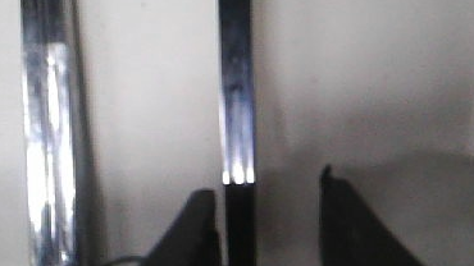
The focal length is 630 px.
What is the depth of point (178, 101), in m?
0.131
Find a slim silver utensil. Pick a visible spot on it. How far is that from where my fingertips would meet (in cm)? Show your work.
Where the fingertips would meet: pixel (275, 232), depth ≈ 11.7 cm
Slim silver utensil: pixel (57, 163), depth ≈ 13.3 cm
Ahead = object depth − fingertip depth = 13.3 − 11.7 = 1.6 cm
Right of the fingertips ≈ -4.5 cm
Down from the fingertips ≈ -1.0 cm
Total distance = √(ahead² + right² + down²) = √(1.6² + (-4.5)² + (-1.0)²) = 4.9 cm
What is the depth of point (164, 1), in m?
0.130
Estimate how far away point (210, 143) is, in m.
0.131
